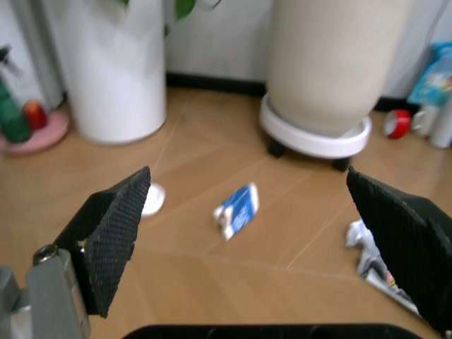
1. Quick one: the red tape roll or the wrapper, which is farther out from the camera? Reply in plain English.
It's the red tape roll.
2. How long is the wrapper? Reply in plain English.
Roughly 0.124 m at its longest.
